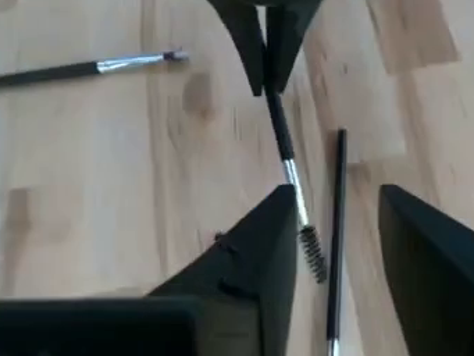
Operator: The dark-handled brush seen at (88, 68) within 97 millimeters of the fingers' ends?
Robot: No.
